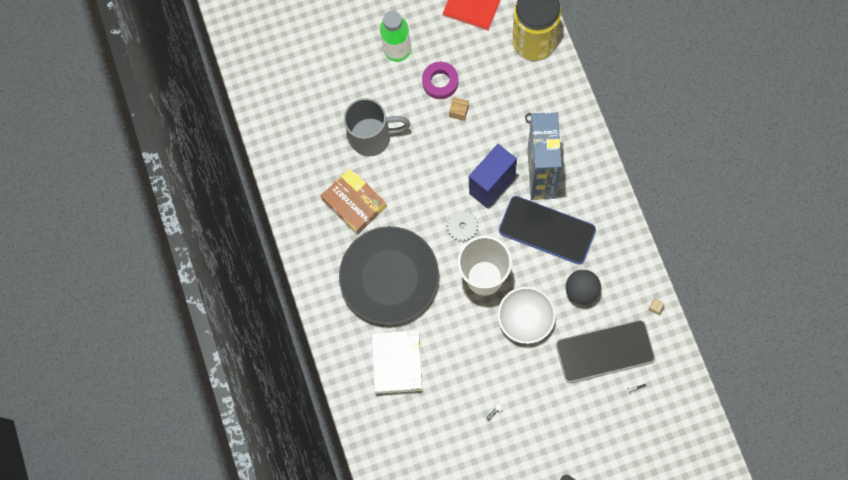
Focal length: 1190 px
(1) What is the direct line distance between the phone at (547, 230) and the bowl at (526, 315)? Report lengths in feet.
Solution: Straight line: 0.5 ft.
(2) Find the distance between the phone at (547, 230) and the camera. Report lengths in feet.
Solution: Approximately 6.4 ft.
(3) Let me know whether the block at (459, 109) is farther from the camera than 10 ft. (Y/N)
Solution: N
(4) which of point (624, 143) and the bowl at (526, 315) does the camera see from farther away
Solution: Point (624, 143) is farther.
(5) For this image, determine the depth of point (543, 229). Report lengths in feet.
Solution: Looks like 6.4 ft.
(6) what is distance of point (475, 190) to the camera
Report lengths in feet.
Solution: Close to 6.3 ft.
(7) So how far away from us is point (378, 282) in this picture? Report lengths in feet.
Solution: 6.3 ft.
